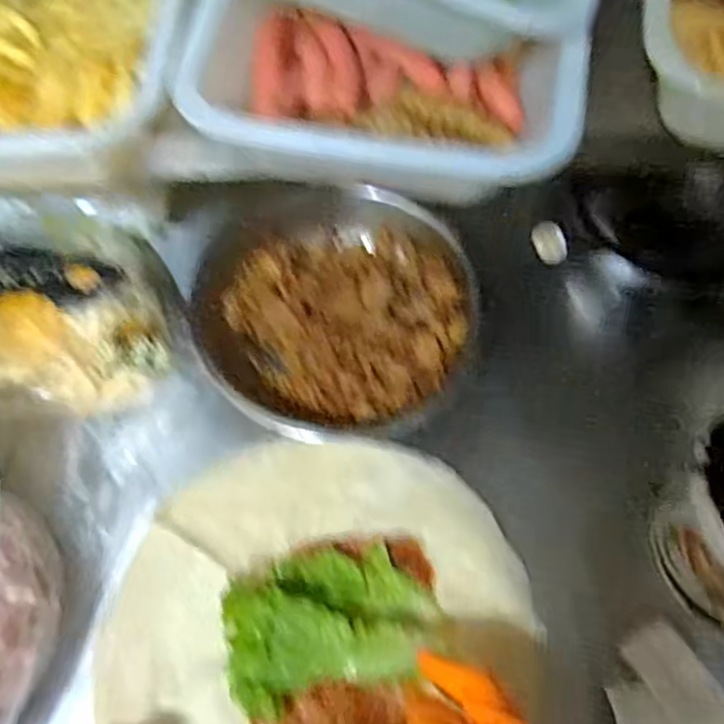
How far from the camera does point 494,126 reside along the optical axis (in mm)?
469

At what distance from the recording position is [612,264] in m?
0.813

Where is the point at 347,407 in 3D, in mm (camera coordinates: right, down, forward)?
(-16, 44, 744)

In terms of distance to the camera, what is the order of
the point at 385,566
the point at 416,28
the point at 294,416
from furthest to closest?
the point at 294,416 > the point at 385,566 > the point at 416,28

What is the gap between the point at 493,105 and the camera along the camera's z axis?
1.624ft

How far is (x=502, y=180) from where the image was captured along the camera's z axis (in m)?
0.451

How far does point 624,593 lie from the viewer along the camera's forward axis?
0.799m

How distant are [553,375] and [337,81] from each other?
0.484 m

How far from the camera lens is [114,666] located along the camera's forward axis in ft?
2.097

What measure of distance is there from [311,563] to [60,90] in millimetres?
453

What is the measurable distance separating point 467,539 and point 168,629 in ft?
0.921

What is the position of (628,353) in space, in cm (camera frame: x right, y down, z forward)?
(29.8, -1.2, 82.5)

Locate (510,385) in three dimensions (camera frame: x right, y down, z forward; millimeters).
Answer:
(178, 25, 881)

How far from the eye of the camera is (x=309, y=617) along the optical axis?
0.628 m

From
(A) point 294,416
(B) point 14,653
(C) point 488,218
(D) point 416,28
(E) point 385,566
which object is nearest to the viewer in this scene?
(D) point 416,28

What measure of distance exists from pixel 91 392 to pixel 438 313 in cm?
36.5

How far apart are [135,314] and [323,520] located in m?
0.275

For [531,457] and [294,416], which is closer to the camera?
[294,416]

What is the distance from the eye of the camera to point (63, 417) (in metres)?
0.706

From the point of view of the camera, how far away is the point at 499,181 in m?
0.453

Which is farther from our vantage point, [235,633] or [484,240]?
[484,240]

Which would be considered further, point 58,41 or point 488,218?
point 488,218

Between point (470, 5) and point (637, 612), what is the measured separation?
0.627m
